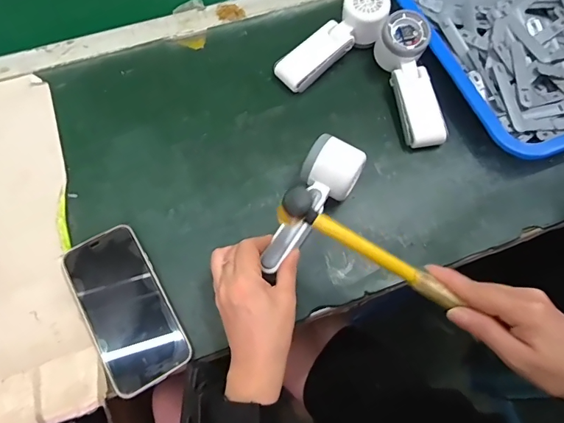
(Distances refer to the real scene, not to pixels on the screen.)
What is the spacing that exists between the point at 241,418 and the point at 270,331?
0.072m

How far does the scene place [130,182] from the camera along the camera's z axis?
1.591 ft

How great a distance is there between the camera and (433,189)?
1.616ft

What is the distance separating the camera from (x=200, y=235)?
1.517 ft

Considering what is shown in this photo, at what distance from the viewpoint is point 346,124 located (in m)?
0.519

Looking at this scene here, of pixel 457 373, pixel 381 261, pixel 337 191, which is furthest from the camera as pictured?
pixel 457 373

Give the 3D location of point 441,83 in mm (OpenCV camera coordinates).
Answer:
(194, -155, 514)

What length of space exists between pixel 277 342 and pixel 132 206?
0.754 feet

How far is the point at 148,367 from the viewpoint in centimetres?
39.6

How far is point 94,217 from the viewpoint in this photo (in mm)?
465

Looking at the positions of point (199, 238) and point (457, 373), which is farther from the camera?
point (457, 373)

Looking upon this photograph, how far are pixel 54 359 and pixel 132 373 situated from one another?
80mm

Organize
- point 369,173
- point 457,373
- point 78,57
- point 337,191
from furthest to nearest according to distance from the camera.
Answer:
point 457,373, point 78,57, point 369,173, point 337,191

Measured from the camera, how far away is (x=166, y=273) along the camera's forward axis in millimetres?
444

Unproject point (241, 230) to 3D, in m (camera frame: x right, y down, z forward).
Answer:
(-0.044, 0.021, 0.464)

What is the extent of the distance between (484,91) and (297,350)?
0.413m

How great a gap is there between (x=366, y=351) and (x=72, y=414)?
36.7 centimetres

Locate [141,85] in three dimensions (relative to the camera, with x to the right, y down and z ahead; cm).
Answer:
(-17.8, -16.0, 53.5)

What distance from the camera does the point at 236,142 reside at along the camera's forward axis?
0.502 meters

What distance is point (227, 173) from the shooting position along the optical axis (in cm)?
48.7

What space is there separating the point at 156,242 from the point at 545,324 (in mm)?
362

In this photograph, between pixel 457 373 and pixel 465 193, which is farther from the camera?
pixel 457 373
